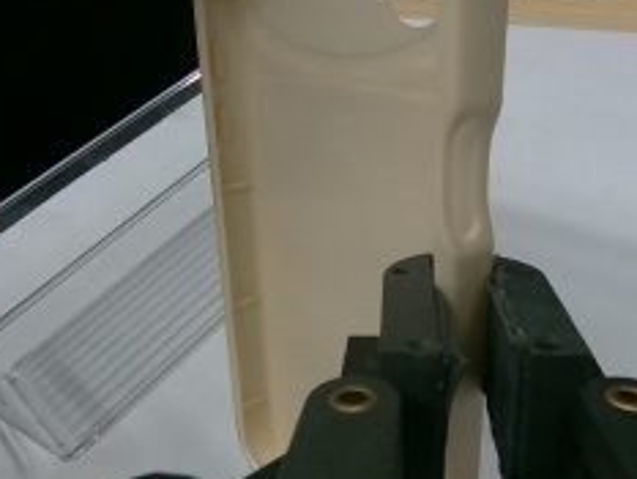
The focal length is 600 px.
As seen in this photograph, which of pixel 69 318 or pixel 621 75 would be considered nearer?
pixel 621 75

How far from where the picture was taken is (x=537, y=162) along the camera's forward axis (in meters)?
0.30

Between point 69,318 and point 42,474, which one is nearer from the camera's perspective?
point 42,474

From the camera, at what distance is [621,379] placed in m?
0.07

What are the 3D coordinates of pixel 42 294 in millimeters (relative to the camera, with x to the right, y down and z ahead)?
(-106, 22, 249)

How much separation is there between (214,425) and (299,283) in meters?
0.10

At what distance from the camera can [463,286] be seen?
9.3 cm

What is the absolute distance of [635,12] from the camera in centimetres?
41.1

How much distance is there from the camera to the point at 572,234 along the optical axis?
253 millimetres

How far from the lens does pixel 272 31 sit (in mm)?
173

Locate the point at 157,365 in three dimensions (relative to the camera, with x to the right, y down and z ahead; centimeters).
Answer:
(-7.7, 6.1, 29.9)

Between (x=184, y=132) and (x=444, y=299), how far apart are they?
42.4cm

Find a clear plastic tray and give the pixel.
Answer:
[36, 340]

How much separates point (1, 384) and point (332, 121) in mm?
242

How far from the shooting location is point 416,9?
0.56 metres

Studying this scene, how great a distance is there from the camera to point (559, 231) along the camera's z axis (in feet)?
0.84

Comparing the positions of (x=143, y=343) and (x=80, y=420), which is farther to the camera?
(x=143, y=343)

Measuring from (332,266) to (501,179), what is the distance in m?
0.16
